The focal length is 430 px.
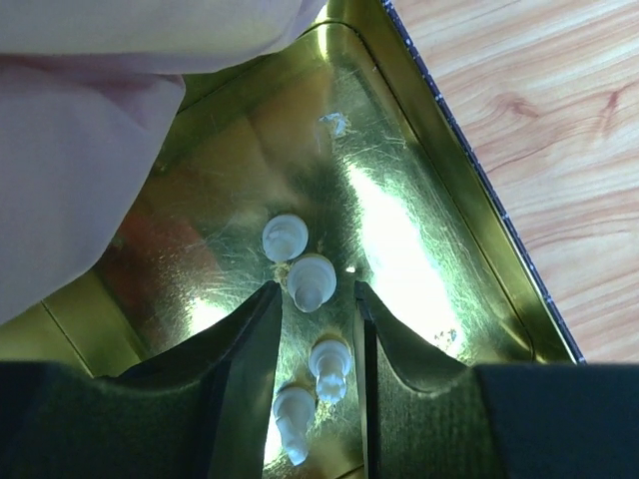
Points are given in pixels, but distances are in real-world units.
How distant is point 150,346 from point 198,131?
0.306 ft

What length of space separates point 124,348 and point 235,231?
7.1 cm

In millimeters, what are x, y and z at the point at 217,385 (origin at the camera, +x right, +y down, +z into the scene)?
(-16, 23, 69)

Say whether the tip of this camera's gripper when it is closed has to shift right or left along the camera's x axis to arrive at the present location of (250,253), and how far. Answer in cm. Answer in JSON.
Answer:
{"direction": "left", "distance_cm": 2.8}

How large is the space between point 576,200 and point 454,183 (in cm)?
5.5

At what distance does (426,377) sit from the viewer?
0.070 metres

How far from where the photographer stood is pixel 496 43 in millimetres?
169

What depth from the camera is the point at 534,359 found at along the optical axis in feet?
0.590

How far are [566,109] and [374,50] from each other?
83 mm

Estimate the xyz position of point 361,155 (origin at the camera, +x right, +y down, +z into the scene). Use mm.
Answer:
(17, -34, 173)

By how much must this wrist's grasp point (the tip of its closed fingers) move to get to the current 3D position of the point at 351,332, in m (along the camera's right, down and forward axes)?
(0.015, 0.021, 0.033)

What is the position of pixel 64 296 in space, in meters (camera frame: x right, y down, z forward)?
(-0.108, 0.024, 0.184)

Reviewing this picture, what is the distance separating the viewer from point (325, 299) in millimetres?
175

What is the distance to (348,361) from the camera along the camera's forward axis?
0.179m

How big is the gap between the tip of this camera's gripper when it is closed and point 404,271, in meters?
0.047

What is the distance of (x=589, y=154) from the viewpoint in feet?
0.569

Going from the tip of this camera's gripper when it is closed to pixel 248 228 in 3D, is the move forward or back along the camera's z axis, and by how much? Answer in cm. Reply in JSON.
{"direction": "forward", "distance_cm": 2.9}

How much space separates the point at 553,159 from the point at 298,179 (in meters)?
0.106

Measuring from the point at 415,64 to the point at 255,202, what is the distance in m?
0.085

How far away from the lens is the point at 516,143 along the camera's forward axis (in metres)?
0.174

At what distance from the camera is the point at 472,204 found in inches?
6.50

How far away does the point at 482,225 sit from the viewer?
16.8cm
